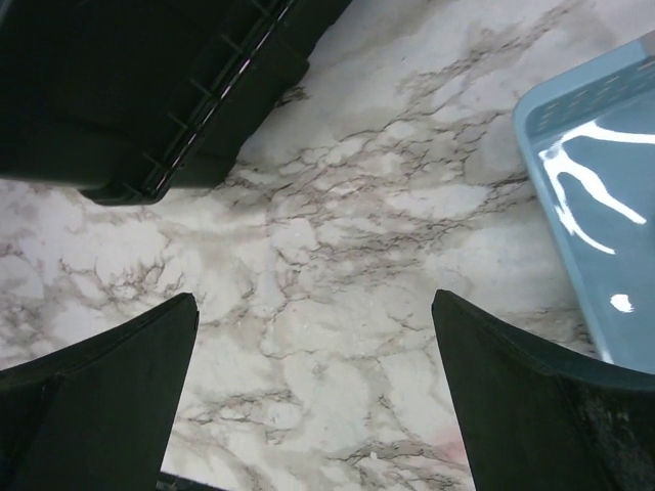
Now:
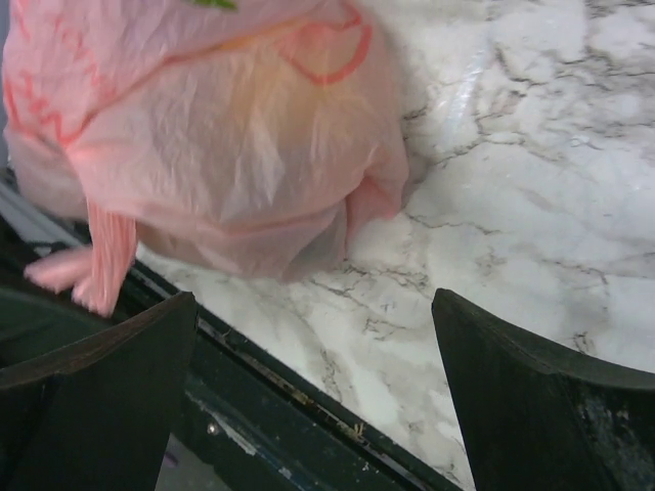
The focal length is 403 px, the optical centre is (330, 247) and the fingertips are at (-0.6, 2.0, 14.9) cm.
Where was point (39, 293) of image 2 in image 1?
out of view
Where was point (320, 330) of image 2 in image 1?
[239, 452]
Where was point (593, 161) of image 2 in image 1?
[345, 298]
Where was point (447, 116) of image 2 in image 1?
[266, 291]
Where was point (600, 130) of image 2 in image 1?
[341, 281]
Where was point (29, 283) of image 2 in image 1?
out of view
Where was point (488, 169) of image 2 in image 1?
[297, 315]
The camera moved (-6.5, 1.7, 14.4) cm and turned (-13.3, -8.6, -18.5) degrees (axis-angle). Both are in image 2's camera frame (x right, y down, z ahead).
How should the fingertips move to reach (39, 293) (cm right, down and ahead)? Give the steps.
In image 1: out of view, so can't triangulate
Depth ≈ 19.0 cm
Right of the camera ≈ -13.9 cm
Down from the camera ≈ 2.2 cm
From the fingertips = (right, down, depth) - fingertips = (-13.9, 2.2, 19.0) - (-0.6, 2.0, 14.9) = (-13.3, 0.2, 4.1) cm
Is that point where the fingertips would close? no
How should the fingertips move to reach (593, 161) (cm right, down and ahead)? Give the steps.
In image 1: (345, 298)
Lens distortion: small
With the camera's turn undone = (345, 298) rotated by (13.3, 8.6, 18.5) degrees = (403, 218)
Disparity in x = 403 - 593 = -190 px
Pixels from centre = 403 - 330 = 73 px
Depth = (focal length * move right - pixels from centre * move ahead) / disparity = (403 * (-6.5) - 73 * 14.4) / (-190) = (-2619.5 - 1051.2) / (-190) = -3670.7 / (-190) = 19.3 cm
Right of the camera ≈ 12.8 cm
Down from the camera ≈ -4.2 cm
From the fingertips = (right, down, depth) - fingertips = (12.8, -4.2, 19.3) - (-0.6, 2.0, 14.9) = (13.4, -6.2, 4.4) cm
Is that point where the fingertips would close? no
